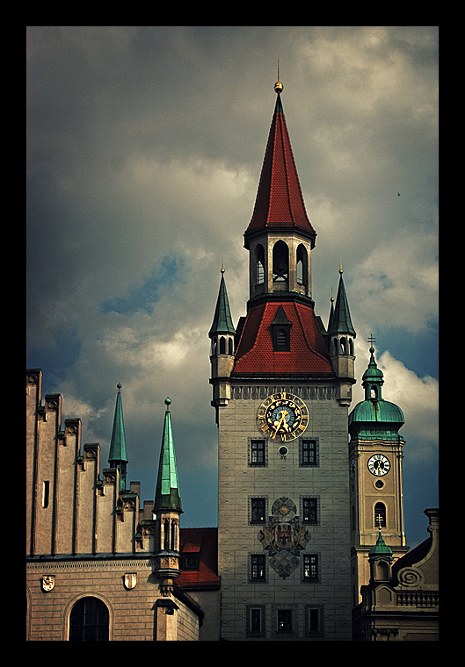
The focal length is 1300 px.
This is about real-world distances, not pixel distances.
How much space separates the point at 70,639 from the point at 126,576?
3.57 m

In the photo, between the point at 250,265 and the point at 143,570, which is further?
the point at 250,265

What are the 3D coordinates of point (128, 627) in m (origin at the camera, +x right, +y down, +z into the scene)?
(-4.41, 12.51, 55.38)

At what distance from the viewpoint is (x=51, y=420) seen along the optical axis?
58.1m

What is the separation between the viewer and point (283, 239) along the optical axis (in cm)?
7300

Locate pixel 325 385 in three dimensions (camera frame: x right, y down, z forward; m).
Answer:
(4.91, 2.75, 68.50)

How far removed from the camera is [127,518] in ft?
190

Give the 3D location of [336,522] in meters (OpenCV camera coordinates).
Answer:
(5.32, 9.72, 66.75)

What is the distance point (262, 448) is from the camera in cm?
6762

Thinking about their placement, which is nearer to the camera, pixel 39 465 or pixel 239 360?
pixel 39 465

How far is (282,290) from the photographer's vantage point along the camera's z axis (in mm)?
72250

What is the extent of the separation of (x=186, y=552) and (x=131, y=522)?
989cm

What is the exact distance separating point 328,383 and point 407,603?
11978 millimetres

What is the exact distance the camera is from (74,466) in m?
58.0

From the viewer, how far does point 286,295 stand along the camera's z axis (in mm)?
71938

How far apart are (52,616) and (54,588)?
124 centimetres

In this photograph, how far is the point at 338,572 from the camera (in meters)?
65.9

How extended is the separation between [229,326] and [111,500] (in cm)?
1539

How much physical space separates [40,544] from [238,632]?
1300 centimetres

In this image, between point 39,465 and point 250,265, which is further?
point 250,265

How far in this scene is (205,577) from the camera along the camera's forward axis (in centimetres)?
6581
